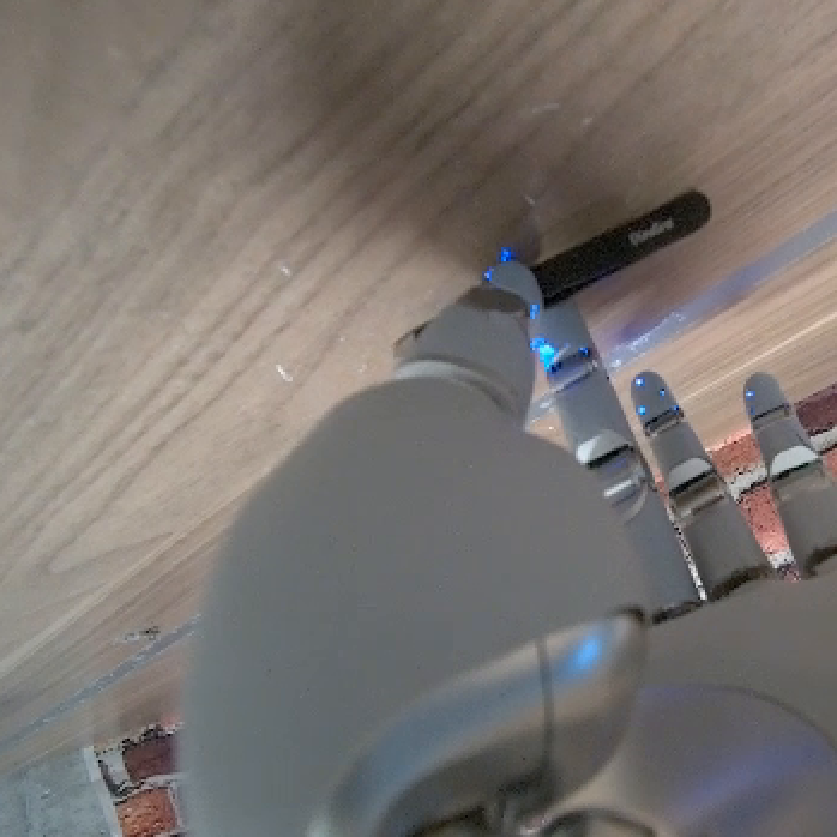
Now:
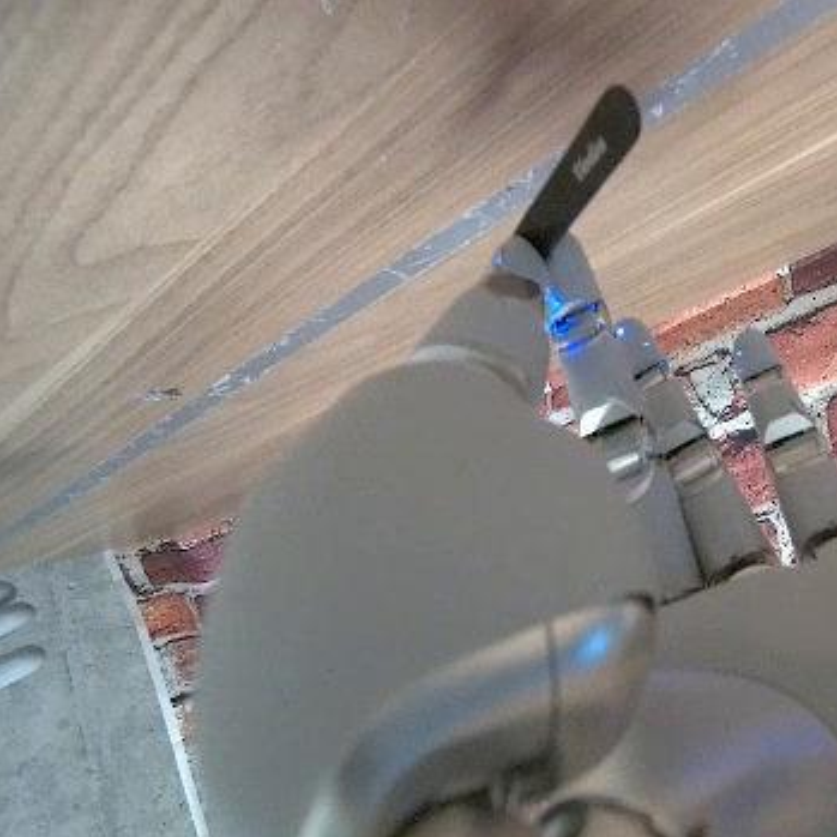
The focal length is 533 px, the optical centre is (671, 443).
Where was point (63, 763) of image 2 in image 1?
out of view
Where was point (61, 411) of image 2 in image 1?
[35, 666]
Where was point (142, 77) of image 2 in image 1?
[112, 453]
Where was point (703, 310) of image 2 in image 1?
hidden
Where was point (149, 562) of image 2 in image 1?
[131, 754]
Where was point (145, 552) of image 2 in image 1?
[127, 744]
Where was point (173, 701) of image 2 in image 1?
out of view
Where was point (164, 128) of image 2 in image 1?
[135, 476]
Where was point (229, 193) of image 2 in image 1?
[202, 499]
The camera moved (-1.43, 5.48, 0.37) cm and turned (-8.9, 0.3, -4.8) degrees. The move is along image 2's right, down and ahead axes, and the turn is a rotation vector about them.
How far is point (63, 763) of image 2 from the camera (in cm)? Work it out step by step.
Same point in image 1: out of view, so can't triangulate
Depth ≈ 68.4 cm
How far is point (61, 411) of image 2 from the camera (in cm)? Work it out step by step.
Same point in image 1: (35, 666)
Lens distortion: small, but non-square pixels can throw off triangulation
Depth ≈ 30.7 cm
